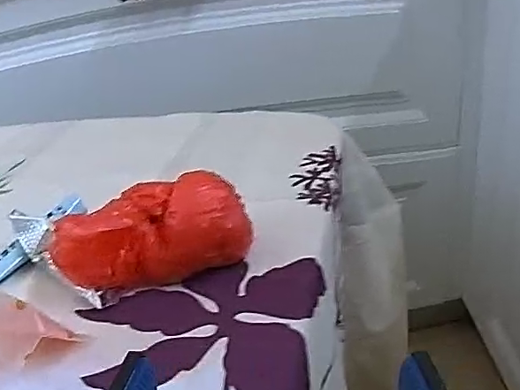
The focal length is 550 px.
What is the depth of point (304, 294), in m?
0.239
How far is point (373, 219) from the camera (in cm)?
47.7
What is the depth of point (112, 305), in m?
0.240
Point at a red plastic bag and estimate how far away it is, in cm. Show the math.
Position in the image: (166, 230)
Edge pixels: (56, 266), (242, 204)
Apparent size = √((242 - 56)² + (266 - 204)²) = 196 px
Real size ≈ 8.6 cm
Distance = focal length × real size / apparent size = 550 × 8.6 / 196 = 24.1 cm
